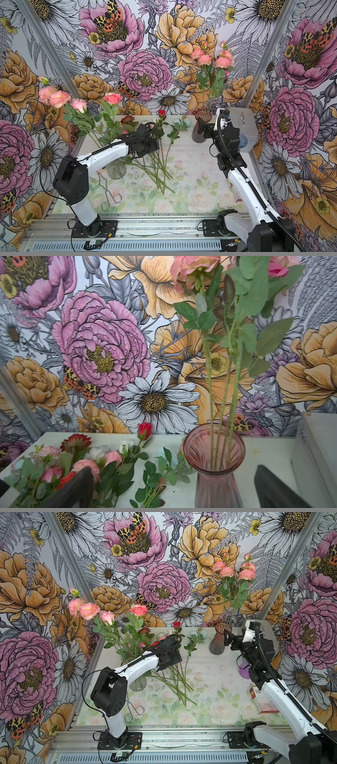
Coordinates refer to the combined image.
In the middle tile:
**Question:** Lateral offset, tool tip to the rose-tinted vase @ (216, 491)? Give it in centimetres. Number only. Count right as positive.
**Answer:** 7.3

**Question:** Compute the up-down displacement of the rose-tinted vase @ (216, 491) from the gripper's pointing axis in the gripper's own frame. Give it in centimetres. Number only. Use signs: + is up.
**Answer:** -19.2

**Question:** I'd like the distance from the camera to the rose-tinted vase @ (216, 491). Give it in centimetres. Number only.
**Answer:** 27.4

